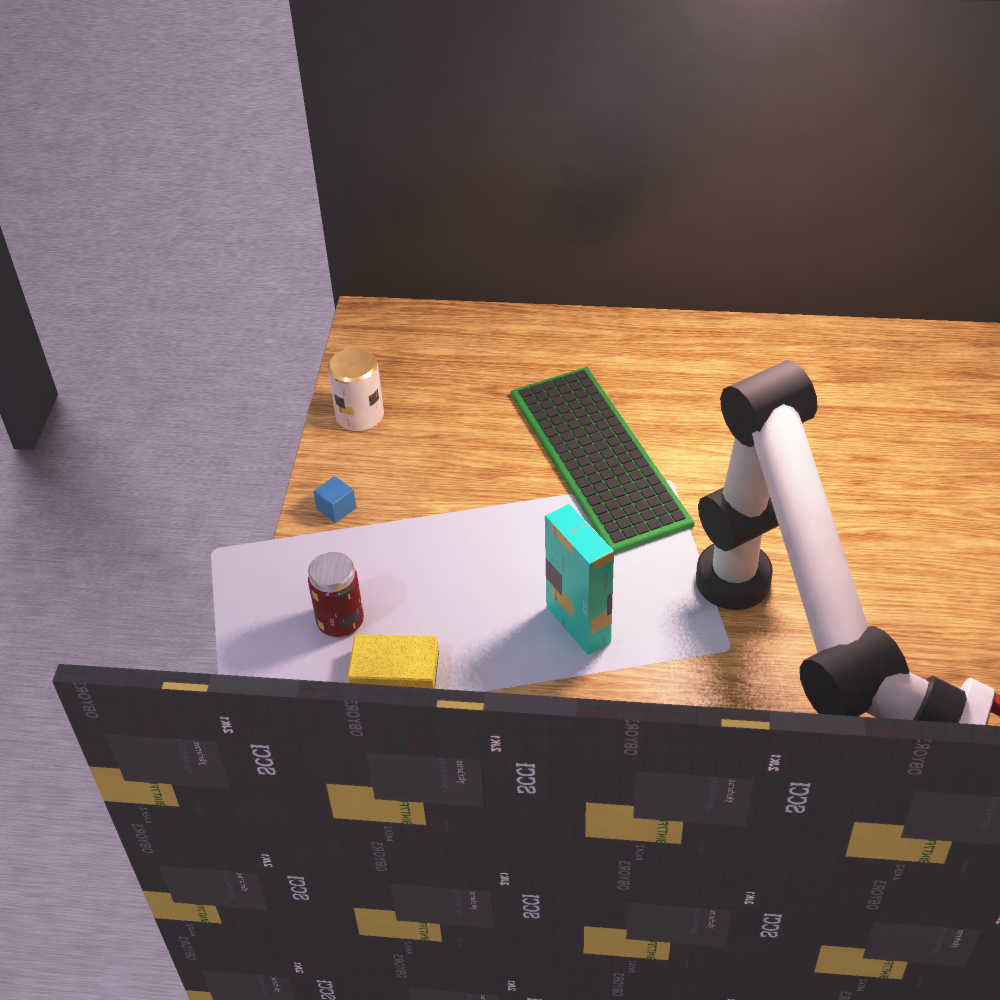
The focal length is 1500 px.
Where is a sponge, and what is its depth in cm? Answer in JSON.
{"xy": [394, 660], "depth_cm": 194.7}
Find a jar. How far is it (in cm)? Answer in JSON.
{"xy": [335, 594], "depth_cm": 194.9}
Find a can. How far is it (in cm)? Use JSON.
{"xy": [356, 389], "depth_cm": 221.6}
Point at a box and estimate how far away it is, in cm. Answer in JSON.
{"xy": [579, 578], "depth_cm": 189.3}
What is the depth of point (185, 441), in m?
3.147
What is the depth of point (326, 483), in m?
2.156
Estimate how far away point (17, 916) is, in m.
2.423
